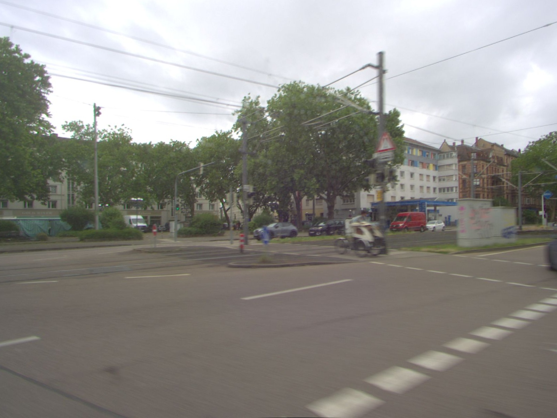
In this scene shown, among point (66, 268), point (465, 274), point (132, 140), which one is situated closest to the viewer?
point (465, 274)

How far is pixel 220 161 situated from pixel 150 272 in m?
57.3

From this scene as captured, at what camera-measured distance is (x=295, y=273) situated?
9092mm

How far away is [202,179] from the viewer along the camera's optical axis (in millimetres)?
78133

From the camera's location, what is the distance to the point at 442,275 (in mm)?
8728

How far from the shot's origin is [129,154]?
186 feet

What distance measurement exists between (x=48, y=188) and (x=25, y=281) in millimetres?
61842

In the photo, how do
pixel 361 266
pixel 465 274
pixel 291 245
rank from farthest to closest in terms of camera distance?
1. pixel 291 245
2. pixel 361 266
3. pixel 465 274

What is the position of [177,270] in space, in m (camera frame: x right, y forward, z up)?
(-2.83, 9.78, -1.67)

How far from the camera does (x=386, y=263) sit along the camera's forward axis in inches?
417

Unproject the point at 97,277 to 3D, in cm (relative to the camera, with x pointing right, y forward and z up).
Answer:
(-450, 876, -165)

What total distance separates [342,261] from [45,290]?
776cm

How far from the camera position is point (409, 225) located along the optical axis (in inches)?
1623

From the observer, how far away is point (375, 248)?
11.8 metres

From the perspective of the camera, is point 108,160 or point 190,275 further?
point 108,160

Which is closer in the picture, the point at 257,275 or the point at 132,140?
the point at 257,275

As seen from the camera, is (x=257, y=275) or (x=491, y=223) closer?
(x=257, y=275)

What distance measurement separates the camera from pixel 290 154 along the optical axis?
46007 millimetres

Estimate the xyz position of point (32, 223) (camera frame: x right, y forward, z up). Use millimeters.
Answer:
(-30669, 44552, -1721)

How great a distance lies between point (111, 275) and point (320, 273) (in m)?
5.43

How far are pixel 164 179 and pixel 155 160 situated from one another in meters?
5.73

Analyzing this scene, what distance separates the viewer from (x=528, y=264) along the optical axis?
1055 cm

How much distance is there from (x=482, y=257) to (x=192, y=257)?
11.0 meters
